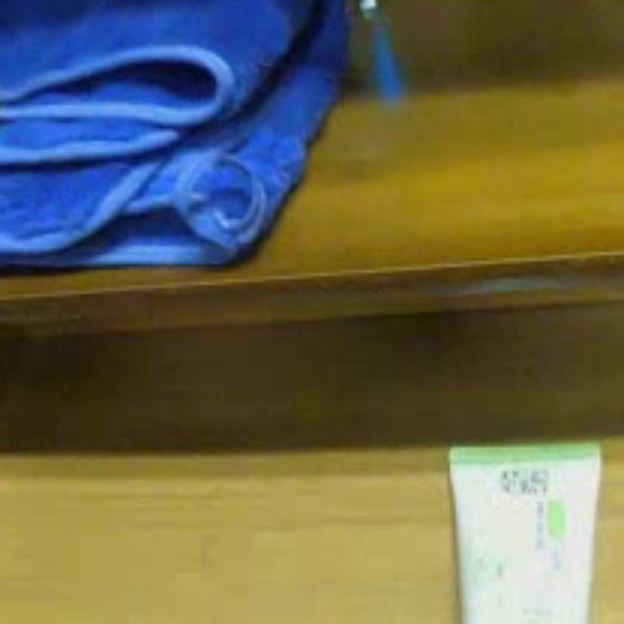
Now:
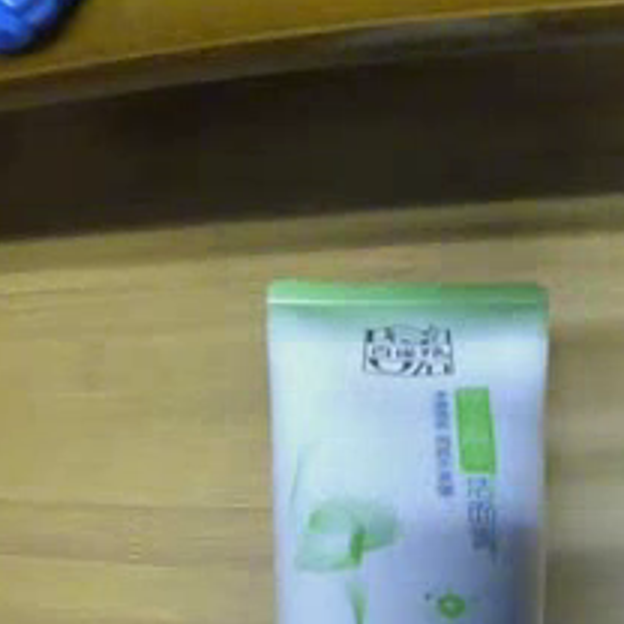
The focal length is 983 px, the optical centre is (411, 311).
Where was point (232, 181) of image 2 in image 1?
[327, 412]
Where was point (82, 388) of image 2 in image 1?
[188, 566]
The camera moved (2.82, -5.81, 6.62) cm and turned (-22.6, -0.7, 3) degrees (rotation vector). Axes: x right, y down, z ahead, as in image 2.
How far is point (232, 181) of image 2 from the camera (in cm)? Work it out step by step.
Same point in image 1: (327, 412)
Lens distortion: too large to triangulate
Depth by eye ~ 31.7 cm
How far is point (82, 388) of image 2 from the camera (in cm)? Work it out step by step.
Same point in image 1: (188, 566)
Lens distortion: too large to triangulate
Depth by eye ~ 30.0 cm
